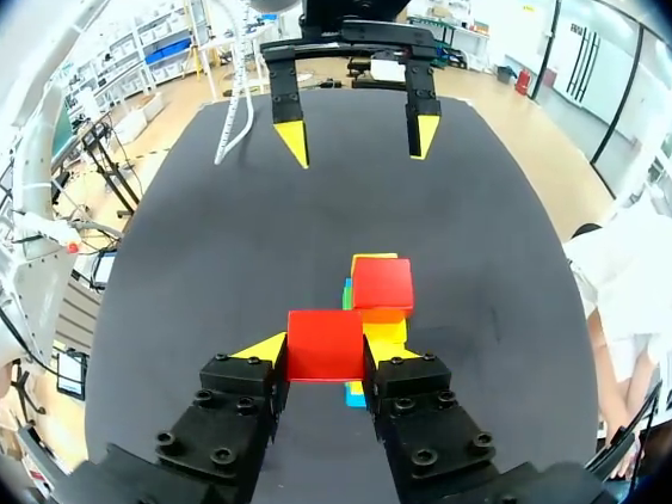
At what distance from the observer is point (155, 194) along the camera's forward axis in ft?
1.086

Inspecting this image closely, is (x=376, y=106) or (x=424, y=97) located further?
(x=376, y=106)

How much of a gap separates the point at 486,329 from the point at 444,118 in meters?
0.417

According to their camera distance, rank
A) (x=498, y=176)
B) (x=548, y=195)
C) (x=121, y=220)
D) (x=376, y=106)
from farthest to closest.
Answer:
(x=548, y=195), (x=121, y=220), (x=376, y=106), (x=498, y=176)

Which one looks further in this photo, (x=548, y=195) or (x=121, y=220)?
(x=548, y=195)

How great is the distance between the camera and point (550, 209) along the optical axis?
131.6cm

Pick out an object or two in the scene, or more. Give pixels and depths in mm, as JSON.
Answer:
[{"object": "placed red cube", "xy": [384, 286], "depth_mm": 125}]

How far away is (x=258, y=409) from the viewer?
0.063 metres

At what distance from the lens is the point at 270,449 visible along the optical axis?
0.166 m

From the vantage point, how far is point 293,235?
0.933 ft

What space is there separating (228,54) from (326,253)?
3.950 m

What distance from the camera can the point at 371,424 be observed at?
0.181 m

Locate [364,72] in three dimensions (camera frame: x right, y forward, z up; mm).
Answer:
(327, 2317, 2028)

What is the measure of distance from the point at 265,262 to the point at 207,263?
0.240ft

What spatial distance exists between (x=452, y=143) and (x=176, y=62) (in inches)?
182.63

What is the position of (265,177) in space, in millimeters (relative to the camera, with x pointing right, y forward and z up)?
(-100, 337, 105)

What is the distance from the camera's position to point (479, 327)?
0.729 ft

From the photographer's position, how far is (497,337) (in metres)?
0.215
